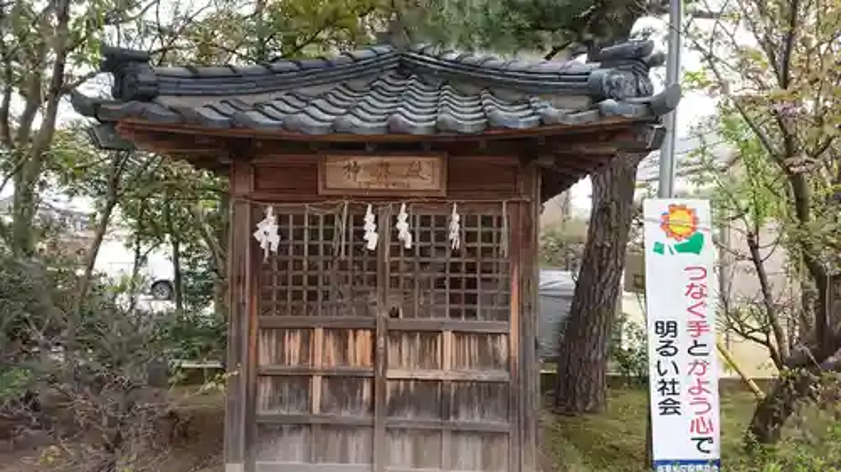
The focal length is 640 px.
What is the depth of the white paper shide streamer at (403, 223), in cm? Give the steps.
Edge pixels: (401, 203), (409, 249)
Real size ≈ 39.6 cm
Size in the image = √((409 − 401)² + (249 − 203)²) = 47 px
Depth = focal length × real size / size in the image = 640 × 39.6 / 47 = 539.2 cm
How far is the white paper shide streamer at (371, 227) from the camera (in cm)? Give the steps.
Edge pixels: (370, 204), (370, 250)
Real size ≈ 39.4 cm
Size in the image = 250 − 204 = 46 px
Depth = focal length × real size / size in the image = 640 × 39.4 / 46 = 548.2 cm
